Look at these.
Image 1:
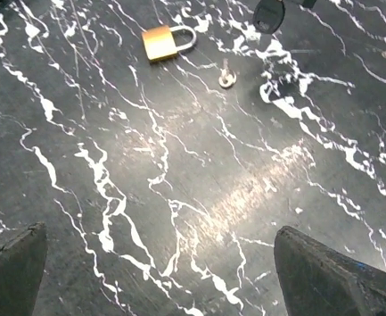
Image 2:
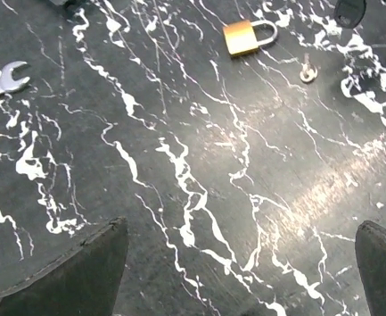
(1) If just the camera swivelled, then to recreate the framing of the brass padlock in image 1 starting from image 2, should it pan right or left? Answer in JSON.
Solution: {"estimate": "right"}
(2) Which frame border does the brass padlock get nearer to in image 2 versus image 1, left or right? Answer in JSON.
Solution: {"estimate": "right"}
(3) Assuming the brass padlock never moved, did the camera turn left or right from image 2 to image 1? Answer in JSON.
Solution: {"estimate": "right"}
